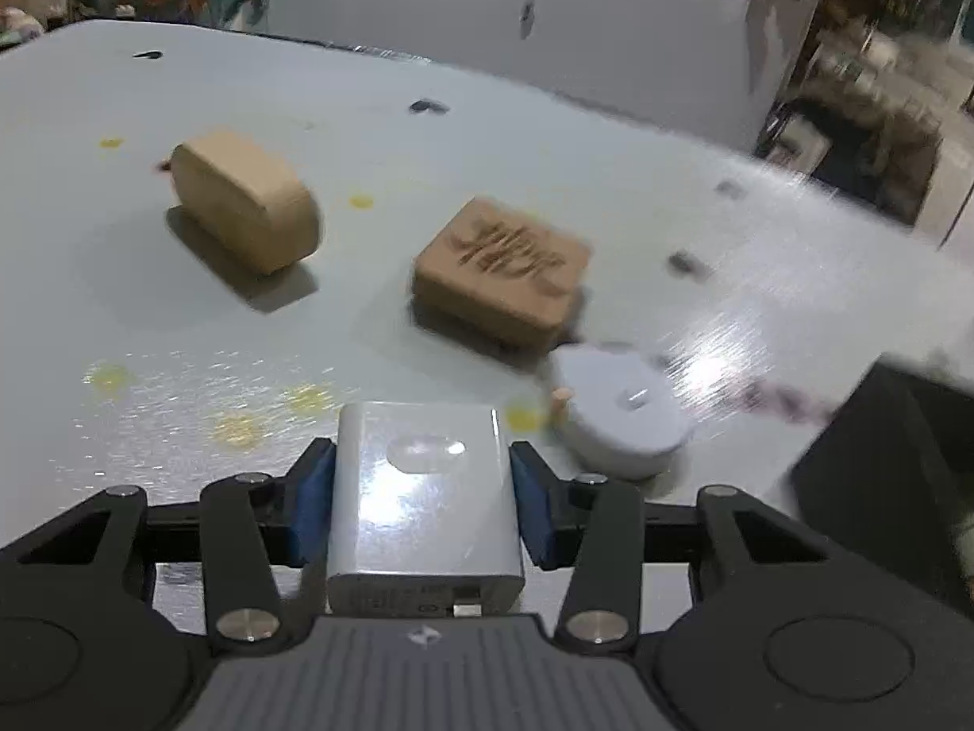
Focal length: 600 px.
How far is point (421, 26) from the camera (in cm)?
114.3
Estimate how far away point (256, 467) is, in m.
0.17
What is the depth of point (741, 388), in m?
0.24
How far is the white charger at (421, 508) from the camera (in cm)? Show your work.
Real span ≈ 3.9 cm
Opposite edges: (332, 508), (515, 510)
Apparent span = √((515 - 332)² + (510 - 508)²) = 183 px
Distance from the camera = focal length × real span / apparent span = 600 × 3.9 / 183 = 12.8 cm
